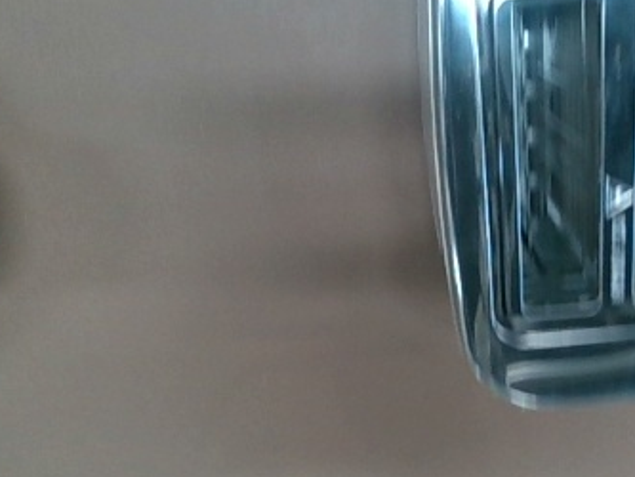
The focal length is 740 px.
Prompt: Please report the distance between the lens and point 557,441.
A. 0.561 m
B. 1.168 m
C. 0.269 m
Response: A.

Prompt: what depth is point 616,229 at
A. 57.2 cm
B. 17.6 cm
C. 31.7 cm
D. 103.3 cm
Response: C.

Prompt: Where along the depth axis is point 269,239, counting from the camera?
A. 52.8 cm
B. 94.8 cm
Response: A.

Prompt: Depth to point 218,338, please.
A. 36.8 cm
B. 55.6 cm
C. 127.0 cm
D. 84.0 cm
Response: B.

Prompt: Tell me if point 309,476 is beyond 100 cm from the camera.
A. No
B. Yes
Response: A.

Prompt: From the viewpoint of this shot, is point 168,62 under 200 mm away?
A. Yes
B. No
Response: B.

